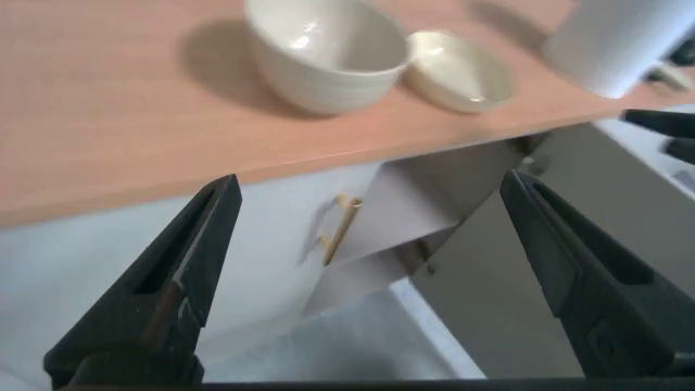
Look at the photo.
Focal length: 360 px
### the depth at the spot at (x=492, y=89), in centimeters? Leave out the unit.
43.3

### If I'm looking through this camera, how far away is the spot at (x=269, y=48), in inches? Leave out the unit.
10.1

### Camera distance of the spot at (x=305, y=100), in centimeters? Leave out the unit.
28.3

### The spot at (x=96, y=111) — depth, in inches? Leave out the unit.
9.3

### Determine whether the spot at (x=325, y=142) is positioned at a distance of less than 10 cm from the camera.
no

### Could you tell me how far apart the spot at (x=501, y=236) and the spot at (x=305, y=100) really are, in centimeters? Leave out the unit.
58.3

